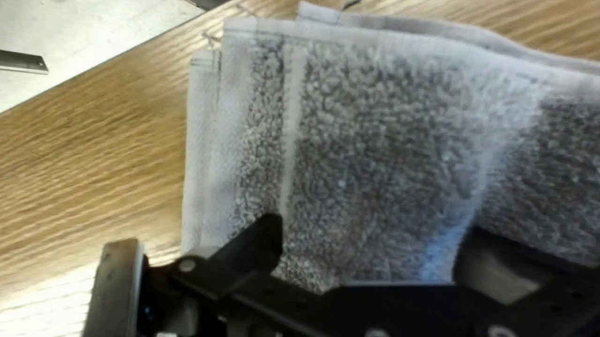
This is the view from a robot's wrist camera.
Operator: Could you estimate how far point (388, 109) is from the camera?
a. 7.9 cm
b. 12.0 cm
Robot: b
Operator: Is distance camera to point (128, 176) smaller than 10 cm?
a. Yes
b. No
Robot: b
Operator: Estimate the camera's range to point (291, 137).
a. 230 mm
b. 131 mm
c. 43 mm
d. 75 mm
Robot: b
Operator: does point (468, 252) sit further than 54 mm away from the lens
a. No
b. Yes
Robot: b
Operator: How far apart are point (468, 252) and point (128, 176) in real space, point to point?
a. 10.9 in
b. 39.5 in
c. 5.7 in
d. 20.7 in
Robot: c
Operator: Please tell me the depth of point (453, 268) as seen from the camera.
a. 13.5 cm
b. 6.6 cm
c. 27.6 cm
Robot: a
